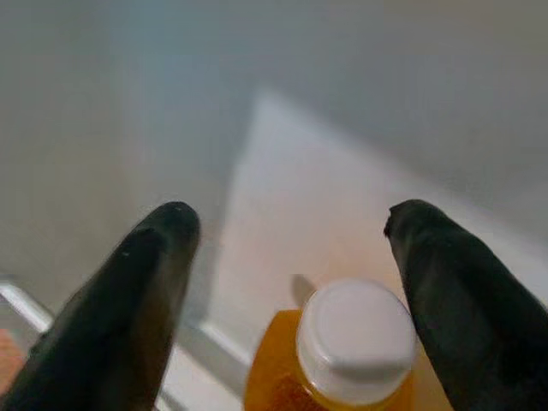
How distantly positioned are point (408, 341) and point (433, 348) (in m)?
0.011

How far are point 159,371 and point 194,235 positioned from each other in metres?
0.034

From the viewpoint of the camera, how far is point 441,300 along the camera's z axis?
2.86 inches

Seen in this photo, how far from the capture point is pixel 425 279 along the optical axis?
3.11 inches

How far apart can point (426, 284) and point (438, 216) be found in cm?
1.8

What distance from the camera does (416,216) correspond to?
0.089m

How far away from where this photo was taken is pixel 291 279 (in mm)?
194

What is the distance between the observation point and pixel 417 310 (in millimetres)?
83

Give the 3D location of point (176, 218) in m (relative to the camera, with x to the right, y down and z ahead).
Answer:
(-0.023, 0.004, 0.084)

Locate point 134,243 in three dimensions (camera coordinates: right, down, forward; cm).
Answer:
(-2.8, 0.8, 7.0)

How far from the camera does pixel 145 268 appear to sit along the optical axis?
0.069 metres

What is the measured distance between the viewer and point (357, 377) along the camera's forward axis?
85mm

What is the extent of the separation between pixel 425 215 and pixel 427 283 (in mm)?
18

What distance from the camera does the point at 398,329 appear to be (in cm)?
9.0
